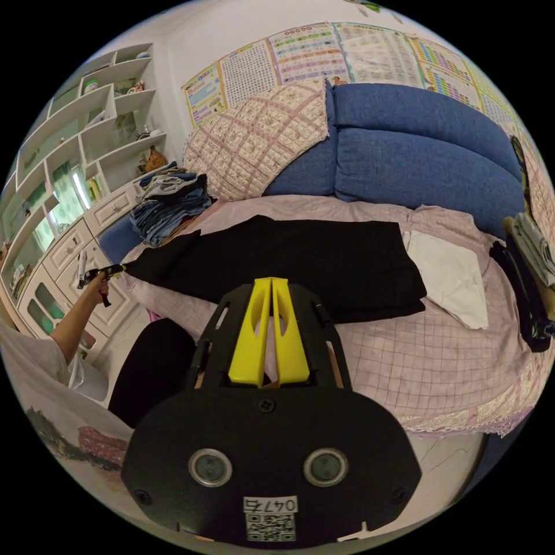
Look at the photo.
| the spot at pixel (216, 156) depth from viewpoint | 105 centimetres |
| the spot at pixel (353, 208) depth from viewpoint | 77 centimetres |
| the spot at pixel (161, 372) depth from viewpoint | 40 centimetres |
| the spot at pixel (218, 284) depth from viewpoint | 54 centimetres |
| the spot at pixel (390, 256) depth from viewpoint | 41 centimetres |
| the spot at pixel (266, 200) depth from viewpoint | 105 centimetres |
